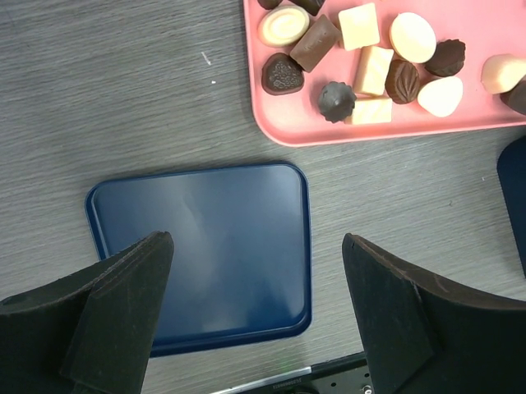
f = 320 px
Which way, up or down in the image, would the tray @ (490, 26) have to slide to end up at the blue lid @ (238, 223)? Format: JSON -> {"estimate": "down"}
Which vertical direction in the frame gets the blue lid @ (238, 223) over to the mid-brown chocolate block @ (324, 34)? Format: JSON -> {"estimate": "up"}
Is the tray @ (490, 26) sitting left or right of the mid-brown chocolate block @ (324, 34) in the photo? Format: JSON -> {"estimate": "right"}
Suppose the fingers open to 0.05 metres. Is the mid-brown chocolate block @ (324, 34) too wide to slip between them? Format: JSON -> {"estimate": false}
In this photo, with respect to the tray @ (490, 26), does the blue lid @ (238, 223) appear left or right? Format: JSON -> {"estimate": "left"}
